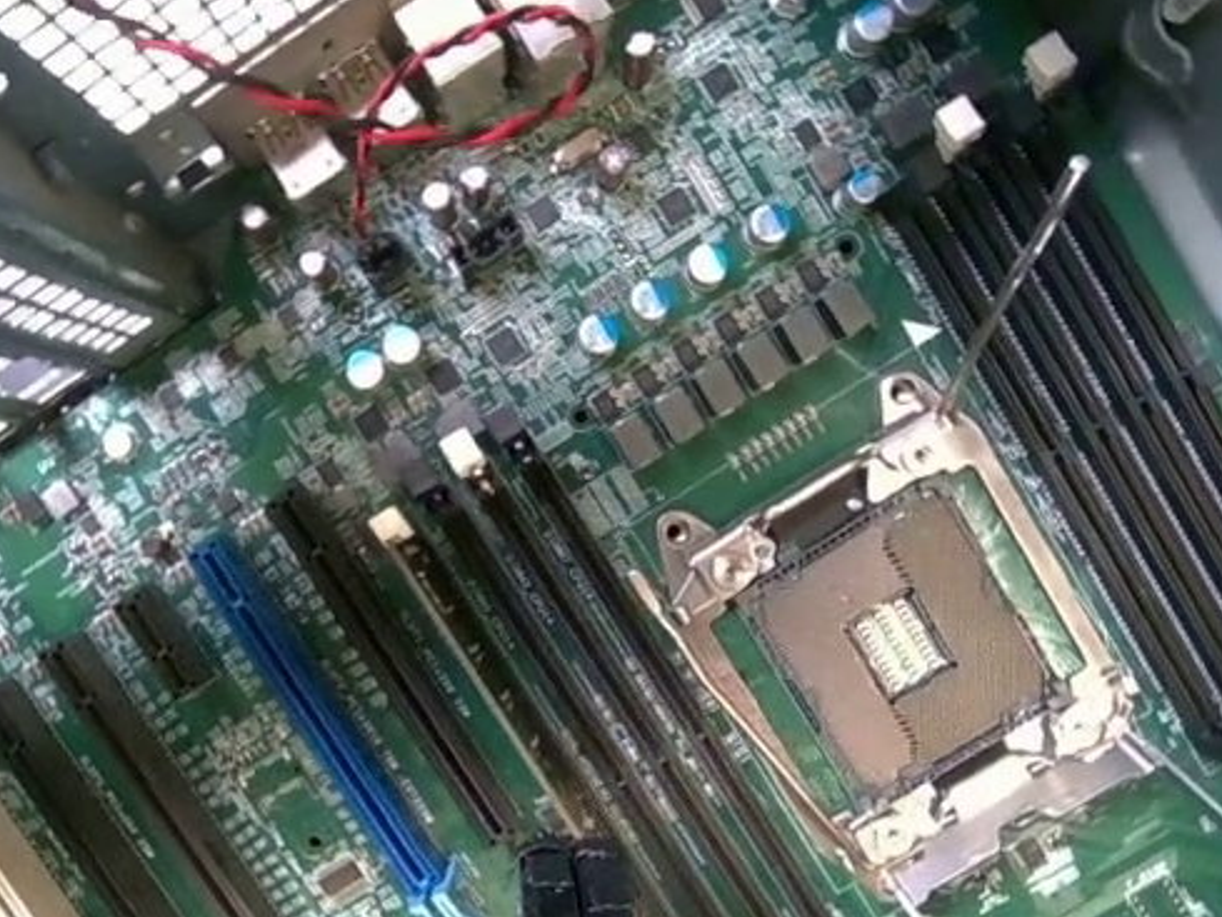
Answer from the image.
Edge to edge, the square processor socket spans 48 millimetres.
